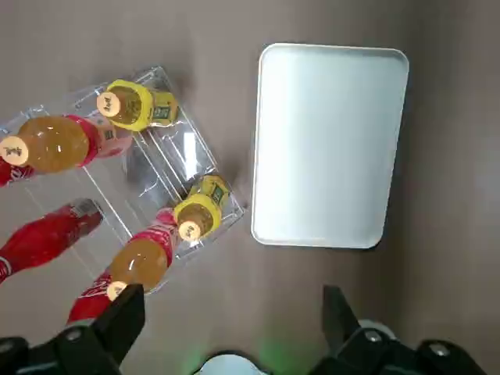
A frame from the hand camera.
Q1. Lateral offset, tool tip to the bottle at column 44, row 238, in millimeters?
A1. left: 237 mm

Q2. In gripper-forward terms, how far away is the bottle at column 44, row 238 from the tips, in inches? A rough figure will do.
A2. 7 in

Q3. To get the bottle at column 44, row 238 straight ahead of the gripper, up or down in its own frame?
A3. down

